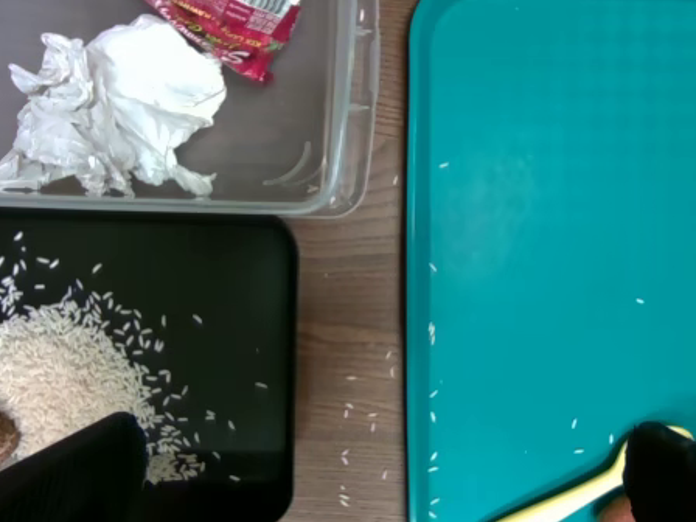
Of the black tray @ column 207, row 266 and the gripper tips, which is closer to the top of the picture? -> the black tray @ column 207, row 266
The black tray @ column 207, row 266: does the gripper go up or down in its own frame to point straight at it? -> down
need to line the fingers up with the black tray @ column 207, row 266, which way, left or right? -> left
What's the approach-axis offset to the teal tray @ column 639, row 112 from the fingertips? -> around 26.7 cm
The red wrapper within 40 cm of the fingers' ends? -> yes
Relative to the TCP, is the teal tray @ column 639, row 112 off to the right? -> yes
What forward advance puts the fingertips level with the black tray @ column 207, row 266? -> around 21.3 cm
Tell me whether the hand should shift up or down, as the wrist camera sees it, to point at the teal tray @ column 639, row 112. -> up
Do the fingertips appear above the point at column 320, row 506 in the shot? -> yes
